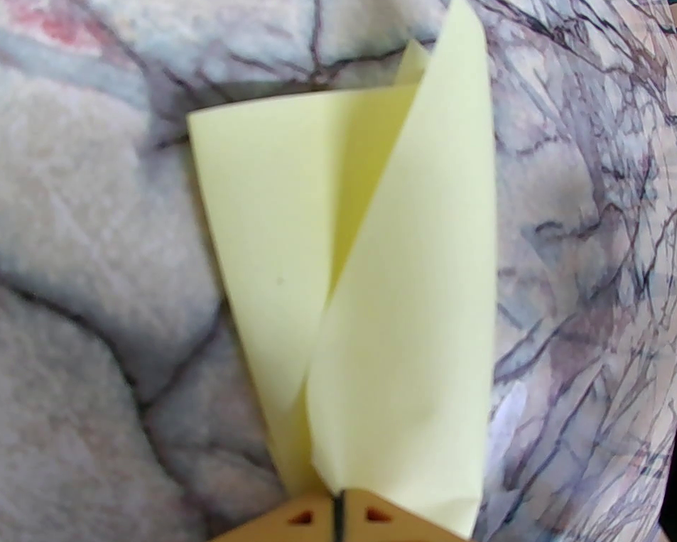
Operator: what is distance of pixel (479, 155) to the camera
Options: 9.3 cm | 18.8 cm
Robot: 9.3 cm
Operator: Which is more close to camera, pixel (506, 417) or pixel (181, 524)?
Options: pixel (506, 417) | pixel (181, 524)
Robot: pixel (181, 524)
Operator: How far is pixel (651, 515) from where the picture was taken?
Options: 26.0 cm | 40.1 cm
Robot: 40.1 cm
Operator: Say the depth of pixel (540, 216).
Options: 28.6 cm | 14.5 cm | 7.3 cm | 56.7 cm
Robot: 14.5 cm
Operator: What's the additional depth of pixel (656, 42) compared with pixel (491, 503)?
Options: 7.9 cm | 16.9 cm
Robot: 16.9 cm
